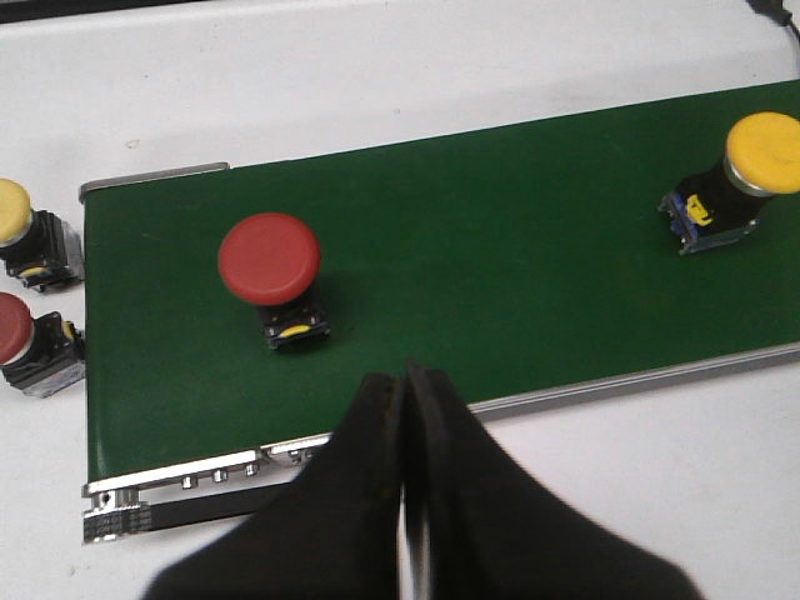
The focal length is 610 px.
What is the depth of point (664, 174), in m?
0.336
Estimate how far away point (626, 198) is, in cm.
33.0
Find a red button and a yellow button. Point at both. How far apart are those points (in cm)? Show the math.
Red button: at (270, 250), depth ≈ 25.3 cm
Yellow button: at (763, 149), depth ≈ 26.5 cm
Difference across the image ≈ 21.3 cm
Depth difference = 26.5 − 25.3 = 1.2 cm
Straight-line distance = √(difference across the image² + depth difference²) = √(21.3² + 1.2²) = 21.3 cm
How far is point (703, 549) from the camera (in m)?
0.333
